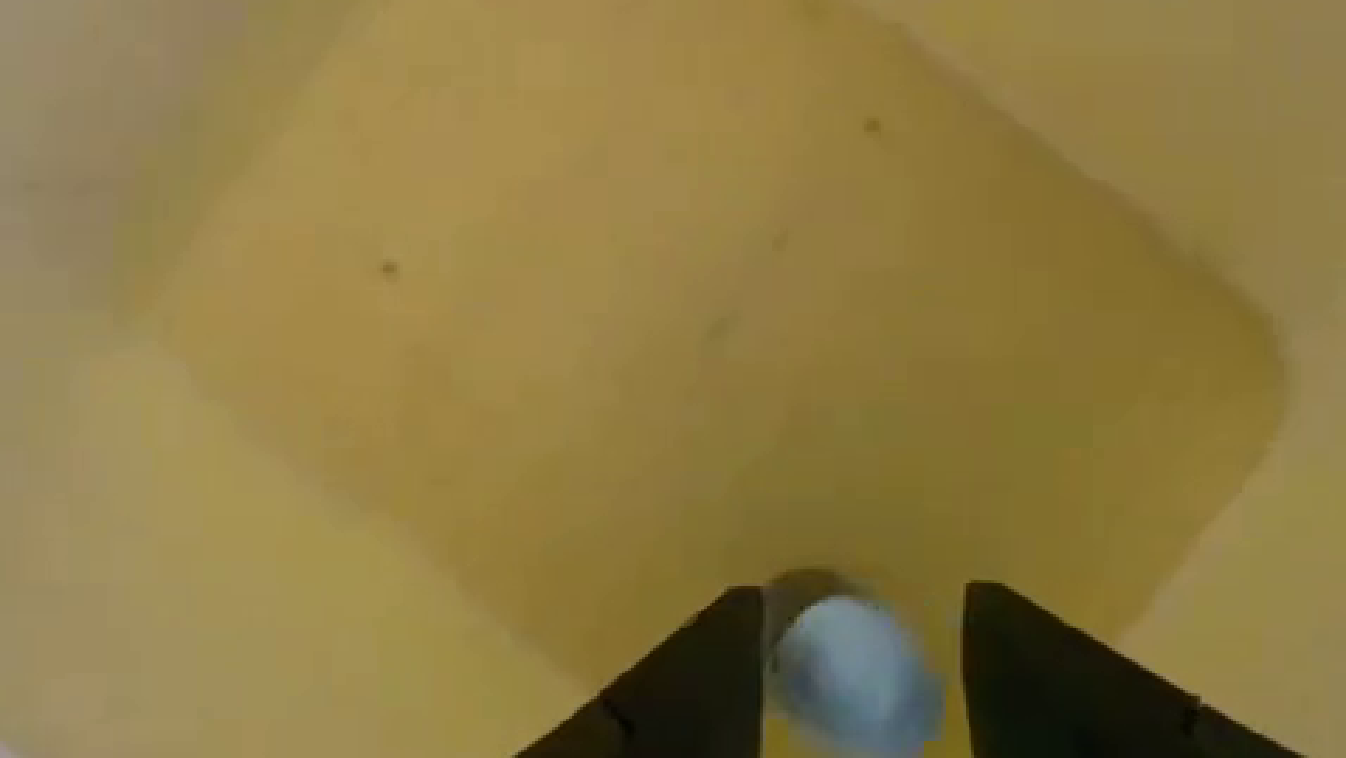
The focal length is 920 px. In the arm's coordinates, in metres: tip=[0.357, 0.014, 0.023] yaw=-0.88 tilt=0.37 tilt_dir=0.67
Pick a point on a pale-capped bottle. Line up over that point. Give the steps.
Pale-capped bottle: pixel (854, 674)
Spot straight below the gripper: (827, 614)
Error right in the picture ~ 0.003 m
Error up in the picture ~ -0.008 m
Picture right, in the arm's axes = (cos(yaw), sin(yaw)) = (cos(-0.88), sin(-0.88)) = (0.637, -0.771)
Picture up, in the arm's axes = (-sin(yaw), cos(yaw)) = (0.771, 0.637)
Move = error right * picture right + error up * picture up = 0.003 * (0.637, -0.771) + (-0.008) * (0.771, 0.637) = (-0.004, -0.007) m
New position = tip + move = (0.357, 0.014) + (-0.004, -0.007) = (0.353, 0.007) m
Distance to move = sqrt((-0.004)**2 + (-0.007)**2) = 0.008 m
Lined up to begin with (within 0.02 m)? 0.008 < 0.02, so yes
